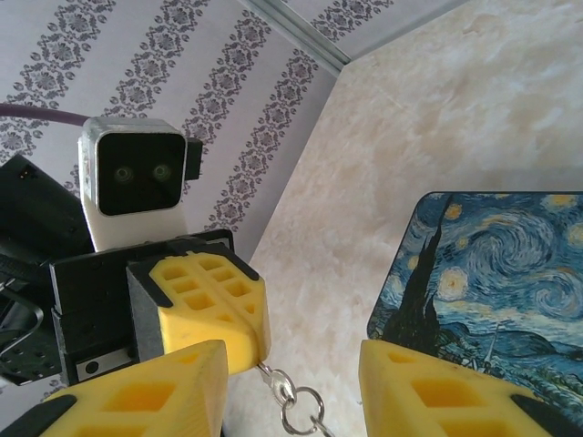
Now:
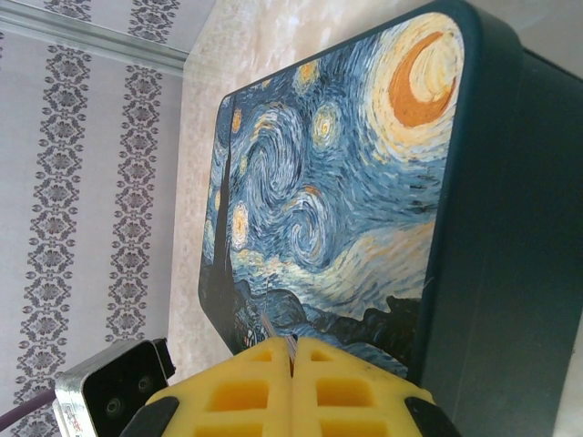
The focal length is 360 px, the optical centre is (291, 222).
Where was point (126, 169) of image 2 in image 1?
[258, 134]
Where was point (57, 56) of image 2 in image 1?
[246, 20]
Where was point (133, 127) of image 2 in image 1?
[278, 101]
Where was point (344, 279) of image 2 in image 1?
out of view
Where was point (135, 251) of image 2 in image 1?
[236, 205]
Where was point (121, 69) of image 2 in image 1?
[289, 50]
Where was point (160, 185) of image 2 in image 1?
[279, 159]
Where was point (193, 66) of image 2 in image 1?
[358, 73]
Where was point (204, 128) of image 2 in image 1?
[356, 130]
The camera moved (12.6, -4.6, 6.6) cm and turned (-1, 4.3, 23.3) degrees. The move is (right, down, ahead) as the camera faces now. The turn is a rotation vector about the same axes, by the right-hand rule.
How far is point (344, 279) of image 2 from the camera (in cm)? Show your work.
In image 1: out of view, so can't triangulate
Depth: about 9.8 cm
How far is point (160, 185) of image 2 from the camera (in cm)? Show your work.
In image 1: (279, 159)
Lens distortion: small
Corrected for the turn = (279, 159) rotated by (1, -4.3, -23.3) degrees = (227, 168)
Parallax in x = 227 - 160 = 67 px
Pixels from centre = 227 - 291 = -64 px
Depth = (focal length * move right - pixels from centre * move ahead) / parallax = (360 * 12.6 - (-64) * 6.6) / 67 = (4536 - (-422.4)) / 67 = 4958.4 / 67 = 74.0 cm
